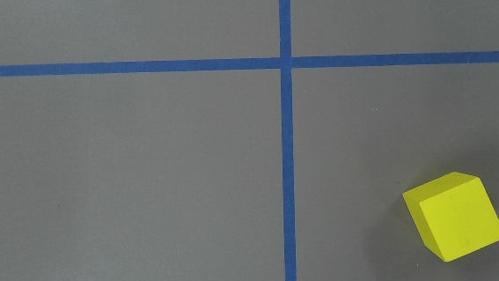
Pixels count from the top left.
**Question:** Can I get the width of the yellow block? Roughly is fine.
**Answer:** 6 centimetres.

